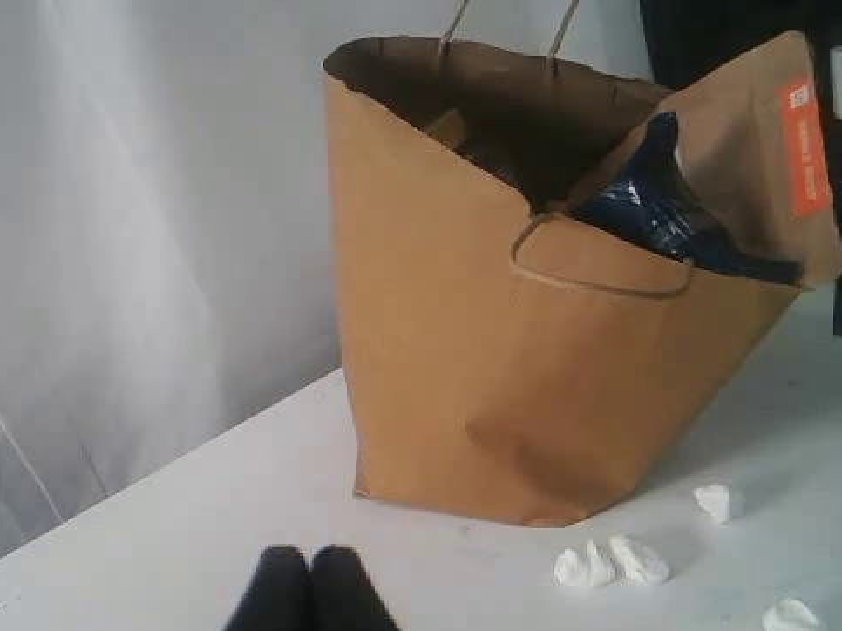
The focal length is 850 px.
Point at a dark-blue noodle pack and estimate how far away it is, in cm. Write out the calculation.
Position in the image: (656, 199)
Edges: (624, 164), (754, 278)
Size in pixels = √((754 - 624)² + (278 - 164)²) = 173 px
Real size ≈ 7.6 cm
Depth = focal length × real size / size in pixels = 850 × 7.6 / 173 = 37.3 cm
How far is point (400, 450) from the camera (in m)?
0.543
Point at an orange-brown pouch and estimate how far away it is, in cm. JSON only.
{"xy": [773, 157], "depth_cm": 40.0}
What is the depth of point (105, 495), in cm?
83.2
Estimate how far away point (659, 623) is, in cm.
41.0
